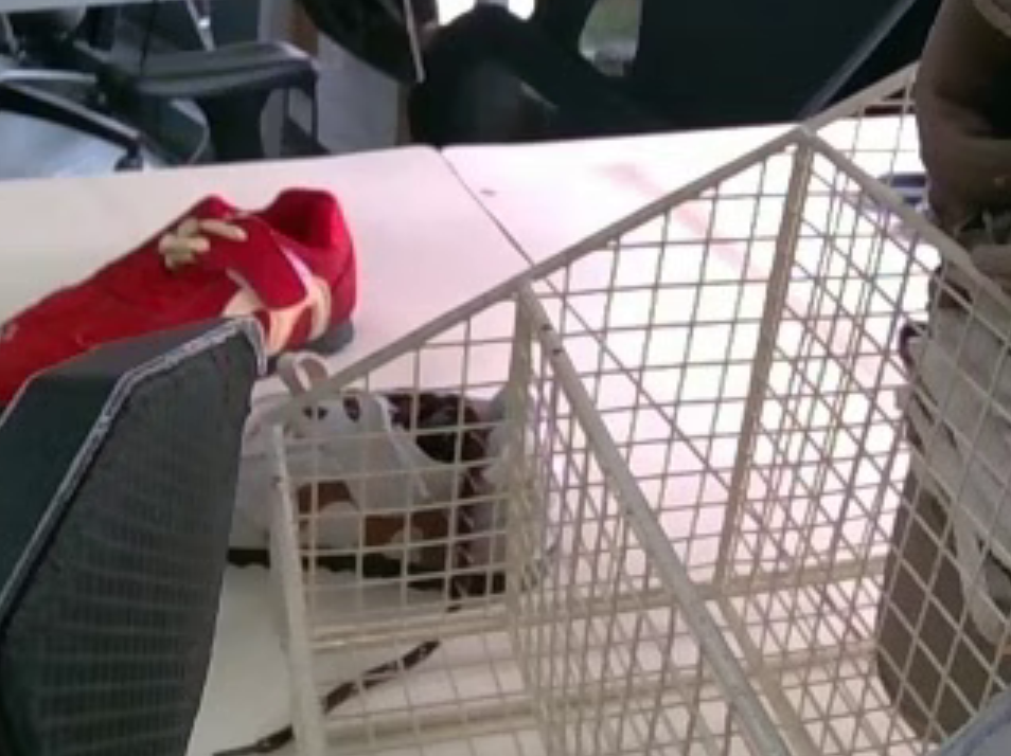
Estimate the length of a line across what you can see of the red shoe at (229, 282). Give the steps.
Actual size ≈ 14.4 cm
Edges: (3, 325), (353, 259)
Size in the image = sqrt((353 - 3)^2 + (325 - 259)^2) = 356 px
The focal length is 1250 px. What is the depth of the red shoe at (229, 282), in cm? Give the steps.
Depth = focal length * actual size / size in the image = 1250 * 14.4 / 356 = 50.6 cm
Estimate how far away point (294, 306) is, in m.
0.527
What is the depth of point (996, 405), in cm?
25.2
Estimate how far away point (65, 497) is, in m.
0.067
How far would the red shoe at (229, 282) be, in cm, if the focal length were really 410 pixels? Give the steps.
Depth = focal length * actual size / size in the image = 410 * 14.4 / 356 = 16.6 cm
